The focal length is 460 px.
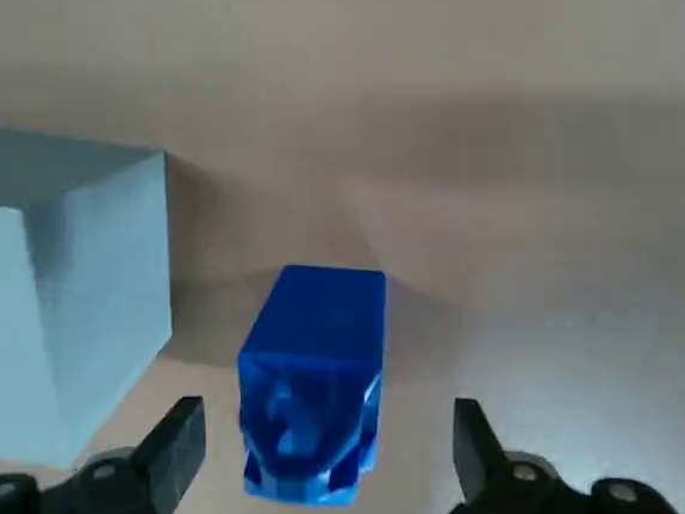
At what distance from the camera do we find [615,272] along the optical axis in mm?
186

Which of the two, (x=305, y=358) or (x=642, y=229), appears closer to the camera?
(x=305, y=358)

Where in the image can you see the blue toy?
[311,377]

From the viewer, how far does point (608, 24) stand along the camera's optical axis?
0.153 metres

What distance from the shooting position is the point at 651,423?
21.4 cm

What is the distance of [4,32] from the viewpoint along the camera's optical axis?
17.3cm

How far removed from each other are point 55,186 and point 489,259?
0.155 metres

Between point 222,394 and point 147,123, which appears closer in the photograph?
point 147,123

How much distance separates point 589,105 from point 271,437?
155 millimetres

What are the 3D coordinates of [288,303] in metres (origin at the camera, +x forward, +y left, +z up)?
(0.167, 0.019, -0.017)

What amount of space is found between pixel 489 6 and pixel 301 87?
70mm

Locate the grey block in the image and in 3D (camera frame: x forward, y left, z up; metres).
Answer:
[62, 299], at (0.138, 0.083, -0.013)

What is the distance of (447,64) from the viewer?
0.163 meters

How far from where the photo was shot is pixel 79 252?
0.143 meters

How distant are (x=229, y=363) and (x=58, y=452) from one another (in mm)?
82

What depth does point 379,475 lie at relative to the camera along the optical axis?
240mm

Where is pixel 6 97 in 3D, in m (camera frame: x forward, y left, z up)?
(0.182, 0.130, 0.062)

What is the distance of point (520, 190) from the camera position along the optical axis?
0.177m

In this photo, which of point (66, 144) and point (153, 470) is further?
point (66, 144)
